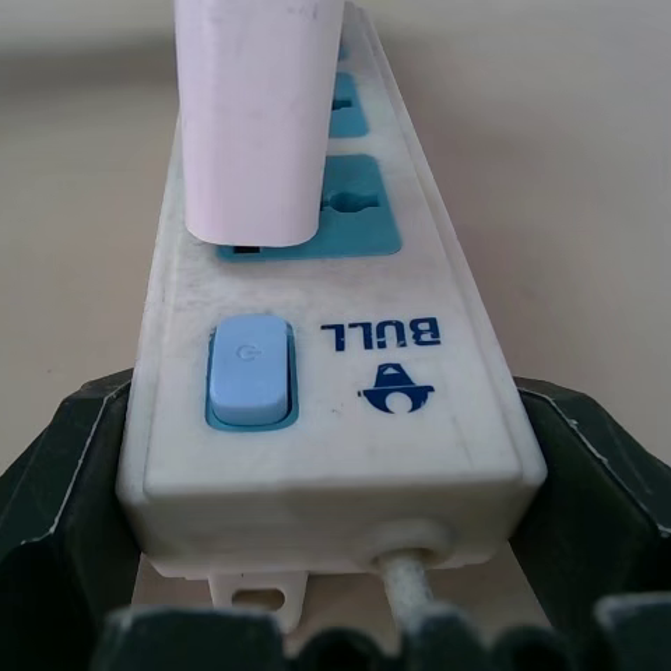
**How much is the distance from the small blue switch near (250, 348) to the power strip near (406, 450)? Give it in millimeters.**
25 mm

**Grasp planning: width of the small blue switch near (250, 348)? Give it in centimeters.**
1.1 cm

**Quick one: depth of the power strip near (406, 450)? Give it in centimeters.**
6.9 cm

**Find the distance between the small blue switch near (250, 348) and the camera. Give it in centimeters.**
7.8 cm

